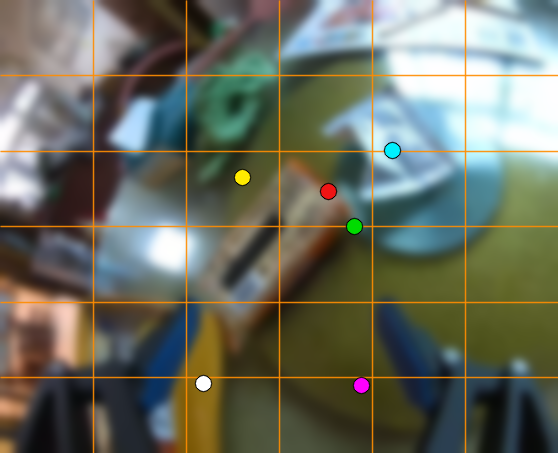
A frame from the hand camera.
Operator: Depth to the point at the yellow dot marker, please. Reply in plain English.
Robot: The distance between the lens and the point at the yellow dot marker is 24.4 centimetres.
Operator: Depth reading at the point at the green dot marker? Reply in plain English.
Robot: From where the picture was taken, the point at the green dot marker is about 16.9 centimetres away.
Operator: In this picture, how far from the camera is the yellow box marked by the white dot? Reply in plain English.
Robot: By my estimate, the yellow box marked by the white dot is 14.6 centimetres from the camera.
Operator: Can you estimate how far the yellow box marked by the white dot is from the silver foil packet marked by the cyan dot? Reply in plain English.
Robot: The straight-line distance between the silver foil packet marked by the cyan dot and the yellow box marked by the white dot is 19.3 centimetres.
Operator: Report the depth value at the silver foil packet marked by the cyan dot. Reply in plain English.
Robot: Along the camera's viewing axis, the silver foil packet marked by the cyan dot is 15.3 centimetres out.
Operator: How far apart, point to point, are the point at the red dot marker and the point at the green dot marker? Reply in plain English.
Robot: The distance from the point at the red dot marker to the point at the green dot marker is 3.0 centimetres.
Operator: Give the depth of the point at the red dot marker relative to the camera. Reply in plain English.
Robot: The distance between the lens and the point at the red dot marker is 16.0 centimetres.
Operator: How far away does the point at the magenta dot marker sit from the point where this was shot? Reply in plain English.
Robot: From the viewpoint of this photo, the point at the magenta dot marker is 13.1 centimetres away.
